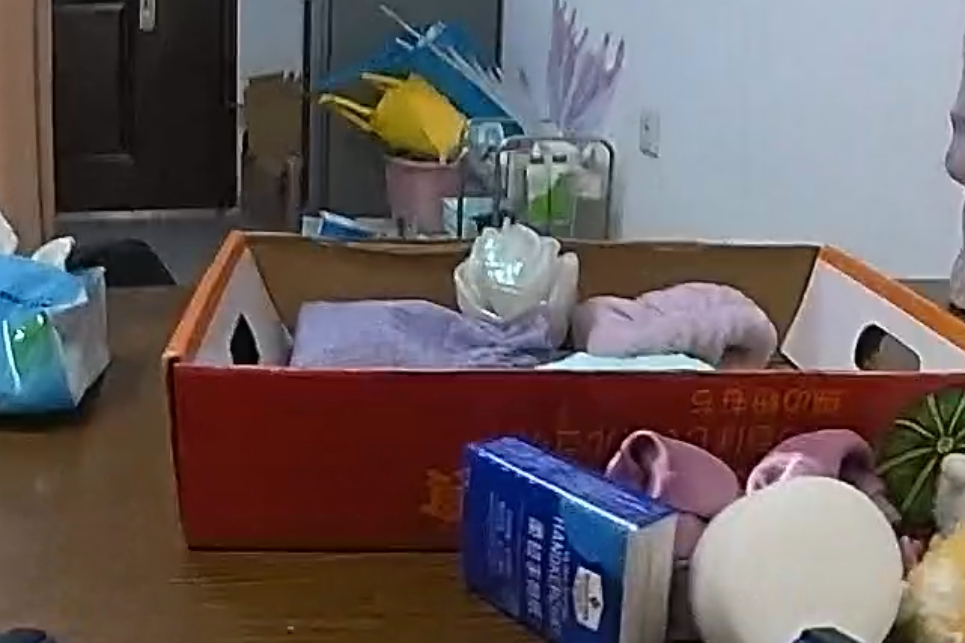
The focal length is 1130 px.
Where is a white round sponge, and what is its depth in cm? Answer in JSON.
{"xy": [795, 556], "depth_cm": 30.5}
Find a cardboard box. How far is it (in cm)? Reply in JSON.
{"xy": [327, 461], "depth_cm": 38.2}
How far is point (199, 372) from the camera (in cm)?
36.9
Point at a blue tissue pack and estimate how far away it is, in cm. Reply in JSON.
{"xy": [562, 550], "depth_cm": 32.4}
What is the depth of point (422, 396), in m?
0.374
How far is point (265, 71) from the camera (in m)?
4.630
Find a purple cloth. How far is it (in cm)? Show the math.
Position in the image: (336, 332)
Opposite edges: (294, 335), (547, 335)
Size in pixels = 547 - 294 = 253 px
Actual size ≈ 12.2 cm
Depth = focal length × actual size / size in pixels = 1130 × 12.2 / 253 = 54.5 cm
